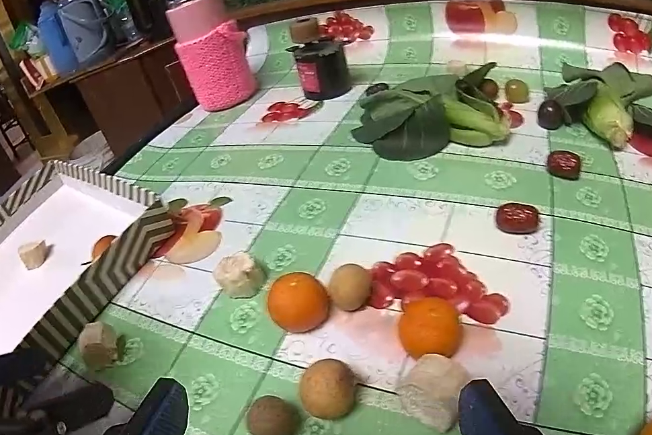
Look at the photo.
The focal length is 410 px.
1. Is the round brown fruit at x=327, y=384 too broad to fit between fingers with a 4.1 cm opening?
no
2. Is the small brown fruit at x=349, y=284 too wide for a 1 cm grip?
yes
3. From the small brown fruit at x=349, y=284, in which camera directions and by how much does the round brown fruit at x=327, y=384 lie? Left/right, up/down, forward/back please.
left: 1.2 cm; down: 4.1 cm; back: 4.2 cm
